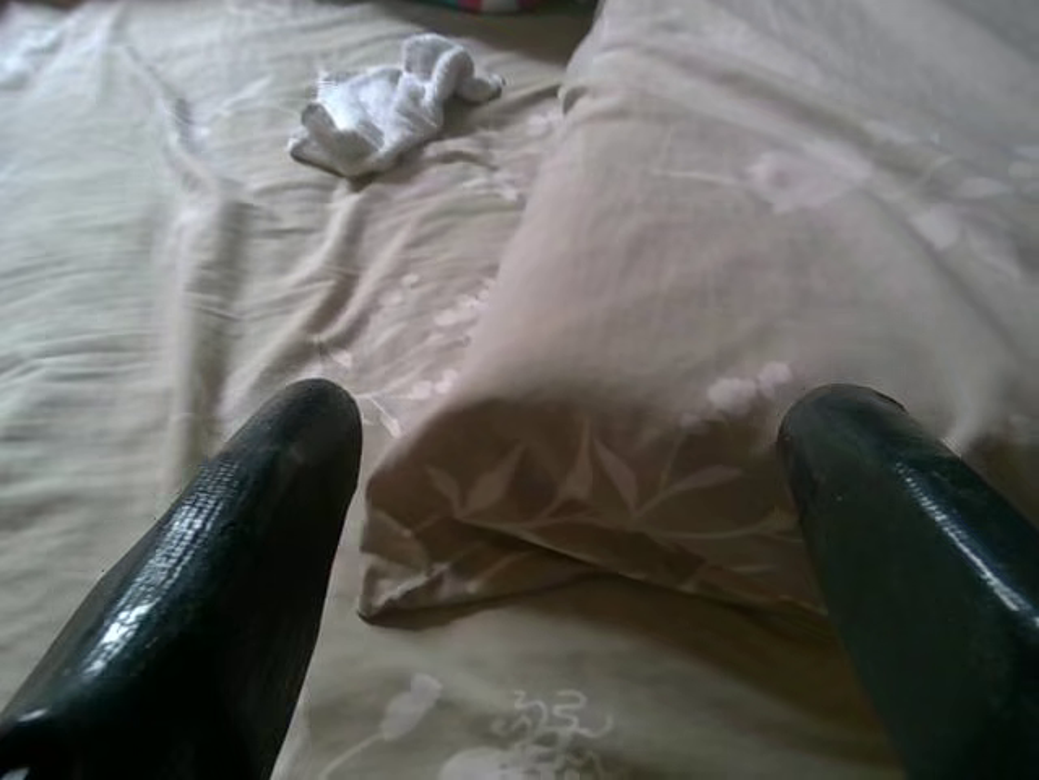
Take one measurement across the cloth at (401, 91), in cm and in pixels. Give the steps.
Actual span: about 18.0 cm
Opposite edges: (301, 160), (465, 48)
Span in pixels = sqrt((465 - 301)^2 + (160 - 48)^2) = 199 px
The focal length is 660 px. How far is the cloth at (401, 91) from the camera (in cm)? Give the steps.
Depth = focal length * actual span / span in pixels = 660 * 18.0 / 199 = 59.7 cm
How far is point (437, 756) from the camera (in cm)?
26.8
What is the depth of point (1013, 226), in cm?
26.2
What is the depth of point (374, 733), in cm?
27.4
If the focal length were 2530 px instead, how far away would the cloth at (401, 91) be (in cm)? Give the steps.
Depth = focal length * actual span / span in pixels = 2530 * 18.0 / 199 = 228.8 cm
